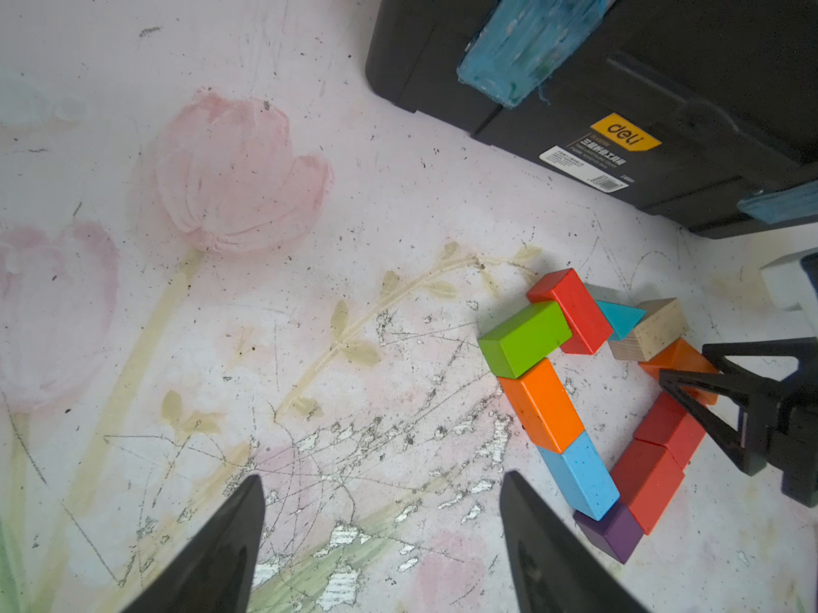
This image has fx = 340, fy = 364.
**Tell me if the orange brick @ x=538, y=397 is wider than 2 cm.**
yep

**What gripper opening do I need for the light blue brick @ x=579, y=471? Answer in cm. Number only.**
3.7

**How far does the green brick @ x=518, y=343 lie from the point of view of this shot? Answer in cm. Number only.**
24.9

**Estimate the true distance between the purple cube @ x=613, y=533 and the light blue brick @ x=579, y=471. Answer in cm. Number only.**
5.0

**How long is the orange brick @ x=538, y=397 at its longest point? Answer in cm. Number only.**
6.1

